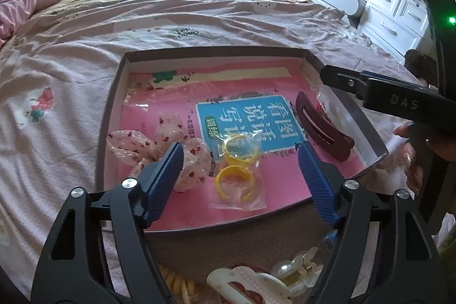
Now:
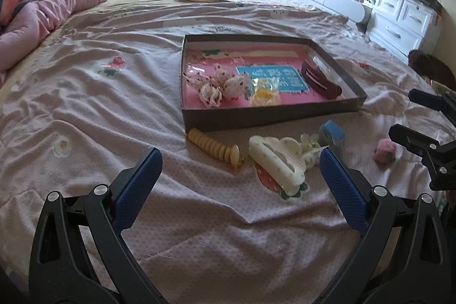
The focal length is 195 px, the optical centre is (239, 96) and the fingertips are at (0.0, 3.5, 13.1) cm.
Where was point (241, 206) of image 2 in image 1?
out of view
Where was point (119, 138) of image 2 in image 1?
[39, 241]
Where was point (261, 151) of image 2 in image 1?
[226, 297]
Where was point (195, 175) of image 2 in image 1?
out of view
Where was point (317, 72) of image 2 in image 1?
[320, 115]
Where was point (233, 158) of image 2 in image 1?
[184, 298]
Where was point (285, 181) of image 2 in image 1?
out of view
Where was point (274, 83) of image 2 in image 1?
[254, 143]
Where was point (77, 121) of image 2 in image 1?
[4, 200]
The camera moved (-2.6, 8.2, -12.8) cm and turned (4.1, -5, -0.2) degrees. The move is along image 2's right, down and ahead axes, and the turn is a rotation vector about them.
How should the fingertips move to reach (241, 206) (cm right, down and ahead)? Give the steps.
Match in image 1: out of view, so can't triangulate
Estimated depth ≈ 16.4 cm
Right of the camera ≈ 0.2 cm
Down from the camera ≈ 10.4 cm
Offset = (right, down, depth) - fingertips = (0.2, 10.4, 16.4) - (0.0, 3.5, 13.1) = (0.2, 6.9, 3.3) cm
Between the fingers? no
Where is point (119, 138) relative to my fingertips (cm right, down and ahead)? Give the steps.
Match in image 1: (39, 241)
Lens distortion: too large to triangulate
Estimated depth ≈ 19.1 cm
Right of the camera ≈ -13.9 cm
Down from the camera ≈ 4.9 cm
Offset = (right, down, depth) - fingertips = (-13.9, 4.9, 19.1) - (0.0, 3.5, 13.1) = (-13.9, 1.4, 6.0) cm
Between the fingers? no
